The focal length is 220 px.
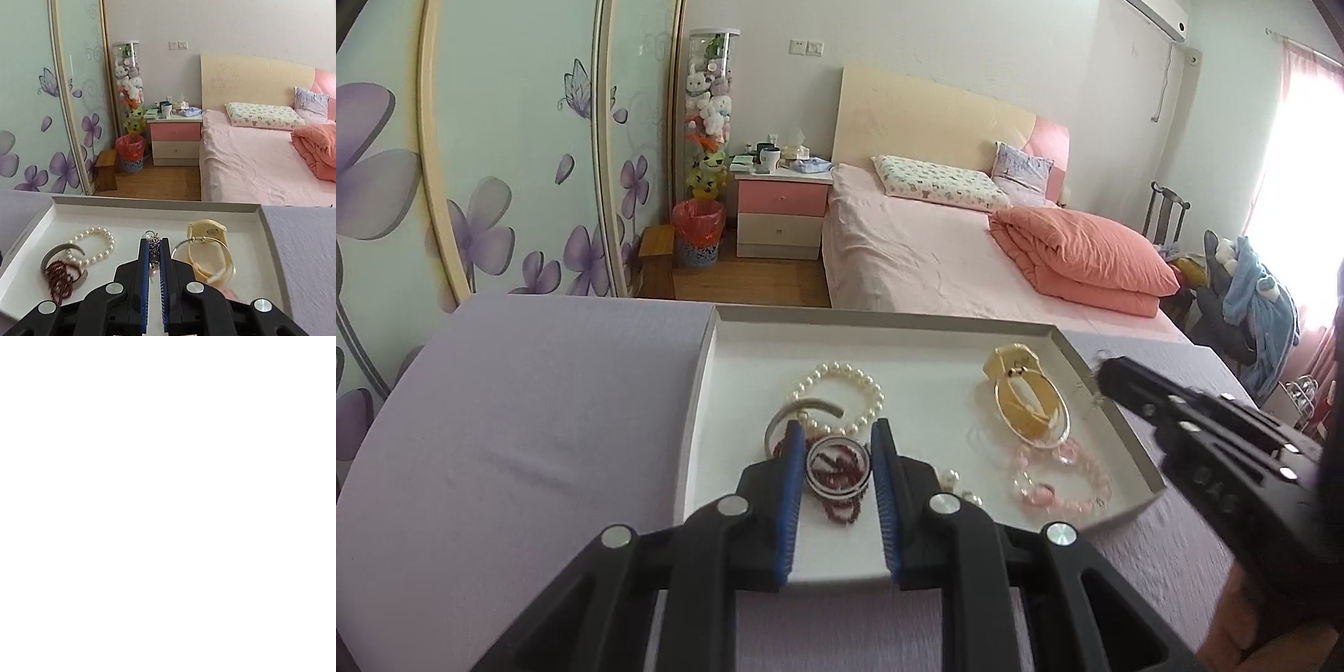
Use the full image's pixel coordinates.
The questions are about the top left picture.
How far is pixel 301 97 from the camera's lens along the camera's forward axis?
1718 mm

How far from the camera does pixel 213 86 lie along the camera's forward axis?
6.309 feet

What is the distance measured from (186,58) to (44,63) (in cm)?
129.7

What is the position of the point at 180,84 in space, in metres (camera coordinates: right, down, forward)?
(0.127, -0.821, 2.016)

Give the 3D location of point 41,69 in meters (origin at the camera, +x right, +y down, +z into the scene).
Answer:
(-0.736, -0.612, 1.045)

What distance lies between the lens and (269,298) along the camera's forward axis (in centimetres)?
18.5

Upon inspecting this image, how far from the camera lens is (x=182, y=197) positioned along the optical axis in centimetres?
160.5

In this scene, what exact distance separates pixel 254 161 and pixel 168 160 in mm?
997

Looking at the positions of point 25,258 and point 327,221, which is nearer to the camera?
point 25,258

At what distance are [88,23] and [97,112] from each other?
32.62 inches

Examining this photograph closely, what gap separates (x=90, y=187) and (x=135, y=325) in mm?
1701

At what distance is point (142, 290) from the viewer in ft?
0.25

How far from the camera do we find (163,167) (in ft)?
6.66

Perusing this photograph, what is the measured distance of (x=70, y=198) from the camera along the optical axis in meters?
0.32

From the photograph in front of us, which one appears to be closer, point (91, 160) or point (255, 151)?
point (255, 151)

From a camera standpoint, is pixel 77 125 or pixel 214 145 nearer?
pixel 214 145

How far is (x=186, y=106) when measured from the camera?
1954 millimetres

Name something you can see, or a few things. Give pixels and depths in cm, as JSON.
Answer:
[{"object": "small beaded charm", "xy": [153, 243], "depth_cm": 11.7}, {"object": "white tray", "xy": [267, 243], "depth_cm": 23.9}]
